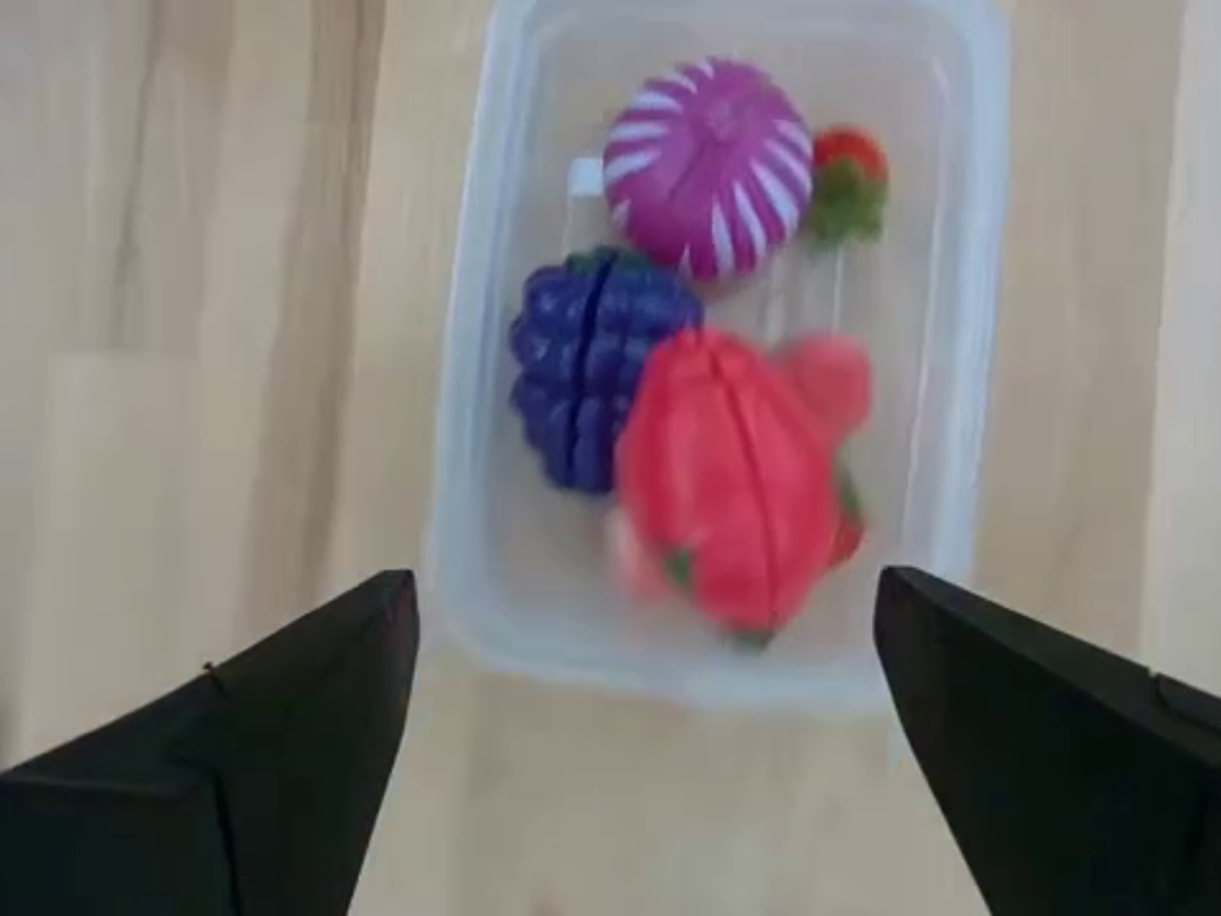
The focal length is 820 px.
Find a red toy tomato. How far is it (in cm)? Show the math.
Position in the image: (741, 522)
Opposite edges: (730, 633), (748, 346)
Span in pixels = √((748 - 730)² + (633 - 346)²) = 288 px
Physical span ≈ 6.5 cm
Depth = focal length × physical span / span in pixels = 820 × 6.5 / 288 = 18.5 cm
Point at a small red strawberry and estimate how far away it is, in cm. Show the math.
Position in the image: (853, 169)
Opposite edges: (841, 241), (856, 128)
Span in pixels = √((856 - 841)² + (241 - 128)²) = 114 px
Physical span ≈ 3.0 cm
Depth = focal length × physical span / span in pixels = 820 × 3.0 / 114 = 21.6 cm
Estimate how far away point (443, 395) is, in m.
0.242
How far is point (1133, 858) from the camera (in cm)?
6.4
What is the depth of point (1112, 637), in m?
0.233
